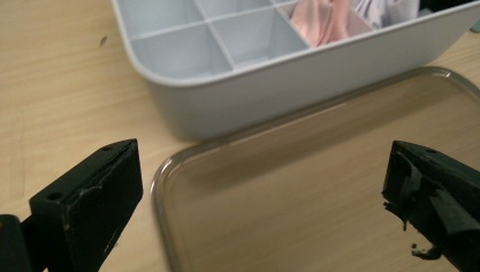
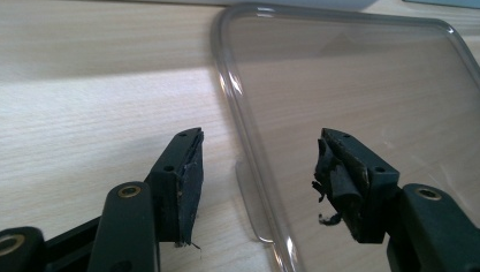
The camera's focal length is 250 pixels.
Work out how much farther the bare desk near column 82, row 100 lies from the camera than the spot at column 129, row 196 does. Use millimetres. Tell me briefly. Approximately 47 mm.
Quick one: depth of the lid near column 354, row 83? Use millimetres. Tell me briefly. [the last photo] Depth: 190 mm.
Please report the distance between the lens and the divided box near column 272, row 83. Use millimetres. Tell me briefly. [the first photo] Approximately 172 mm.
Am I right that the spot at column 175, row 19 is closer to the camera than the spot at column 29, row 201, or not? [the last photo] nope
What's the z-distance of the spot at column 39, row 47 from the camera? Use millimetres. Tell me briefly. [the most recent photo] 111 mm or so.
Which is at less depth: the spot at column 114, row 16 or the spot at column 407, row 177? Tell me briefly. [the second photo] That would be the spot at column 114, row 16.
